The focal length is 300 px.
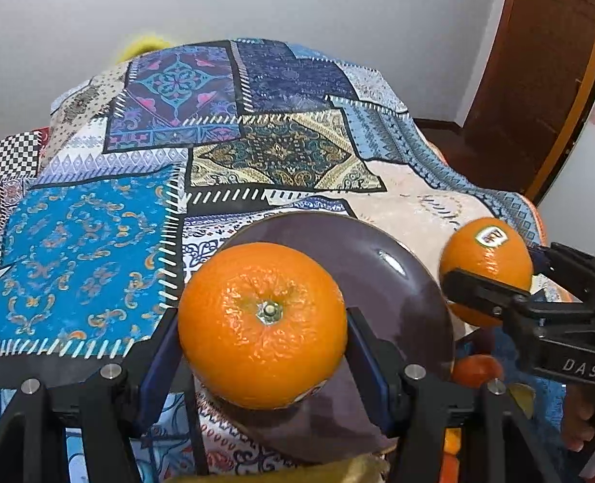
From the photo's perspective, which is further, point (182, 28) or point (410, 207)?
point (182, 28)

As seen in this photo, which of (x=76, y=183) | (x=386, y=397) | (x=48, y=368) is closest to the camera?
(x=386, y=397)

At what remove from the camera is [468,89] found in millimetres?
1761

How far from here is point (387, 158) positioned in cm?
43.8

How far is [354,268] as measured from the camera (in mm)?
241

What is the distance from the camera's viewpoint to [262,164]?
14.21 inches

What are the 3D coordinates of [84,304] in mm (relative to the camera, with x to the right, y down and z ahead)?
(-158, 49, 177)

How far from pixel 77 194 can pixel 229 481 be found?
0.361 m

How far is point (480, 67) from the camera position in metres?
1.577

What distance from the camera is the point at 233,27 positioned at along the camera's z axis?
1.033 meters

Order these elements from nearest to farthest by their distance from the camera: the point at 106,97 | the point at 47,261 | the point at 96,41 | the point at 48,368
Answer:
1. the point at 48,368
2. the point at 47,261
3. the point at 106,97
4. the point at 96,41

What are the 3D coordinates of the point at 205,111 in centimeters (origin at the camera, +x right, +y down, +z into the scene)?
(-13.5, -19.8, 40.3)

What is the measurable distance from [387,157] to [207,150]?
27.3 cm

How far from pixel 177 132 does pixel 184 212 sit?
0.171 metres

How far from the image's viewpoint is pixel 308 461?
13.3 cm

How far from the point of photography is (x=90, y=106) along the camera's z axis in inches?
15.28

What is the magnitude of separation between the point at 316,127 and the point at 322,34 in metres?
1.141

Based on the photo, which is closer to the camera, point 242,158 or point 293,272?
point 293,272

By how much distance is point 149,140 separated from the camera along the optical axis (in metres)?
0.361

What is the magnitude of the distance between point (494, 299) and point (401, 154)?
0.385 meters

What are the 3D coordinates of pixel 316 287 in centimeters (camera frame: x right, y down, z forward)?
(0.6, 1.6, 10.0)

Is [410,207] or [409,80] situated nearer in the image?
[410,207]

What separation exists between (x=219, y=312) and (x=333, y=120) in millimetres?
425
